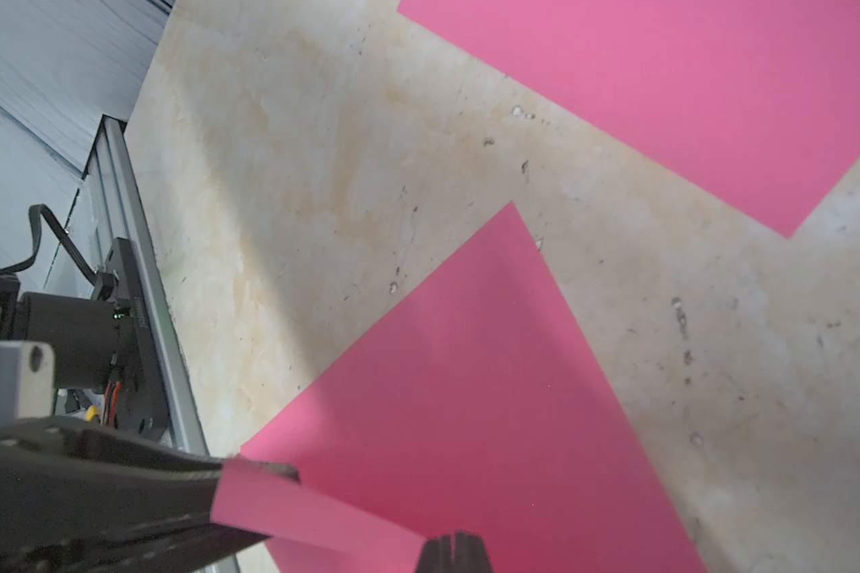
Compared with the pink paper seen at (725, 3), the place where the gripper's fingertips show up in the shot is lower.
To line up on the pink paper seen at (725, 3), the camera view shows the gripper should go up.
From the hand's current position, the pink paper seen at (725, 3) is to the right.
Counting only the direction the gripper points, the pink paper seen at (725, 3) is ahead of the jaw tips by 75 millimetres.
